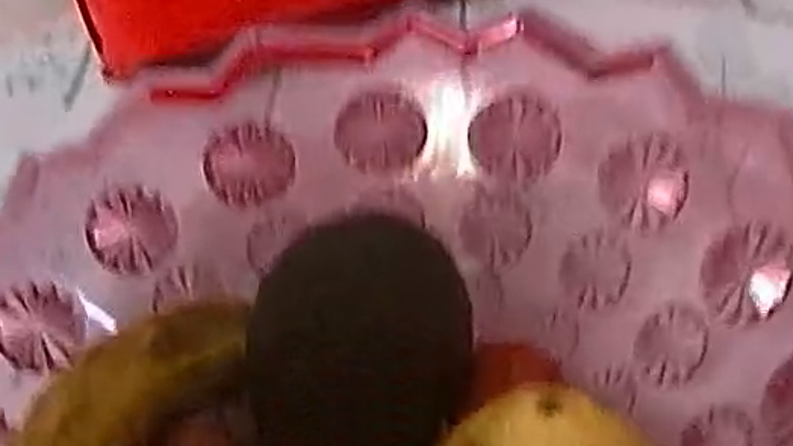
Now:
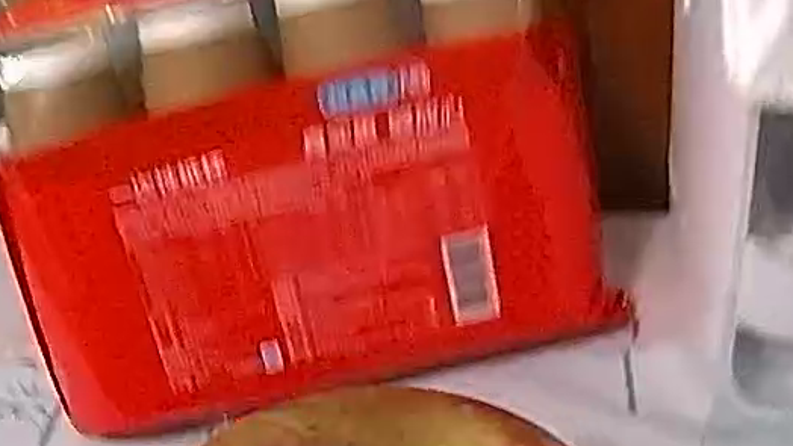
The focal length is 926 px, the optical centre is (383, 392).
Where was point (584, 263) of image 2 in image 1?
out of view
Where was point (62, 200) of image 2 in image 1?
out of view
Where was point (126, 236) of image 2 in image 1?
out of view
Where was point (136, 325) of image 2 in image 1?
out of view
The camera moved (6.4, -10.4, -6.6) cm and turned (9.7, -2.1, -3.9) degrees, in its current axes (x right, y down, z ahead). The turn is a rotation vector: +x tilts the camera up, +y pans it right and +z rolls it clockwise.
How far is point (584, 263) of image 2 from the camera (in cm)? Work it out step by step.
In image 1: out of view, so can't triangulate
Estimated depth ≈ 45.0 cm
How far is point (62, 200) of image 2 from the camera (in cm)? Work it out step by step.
In image 1: out of view, so can't triangulate
Estimated depth ≈ 40.2 cm
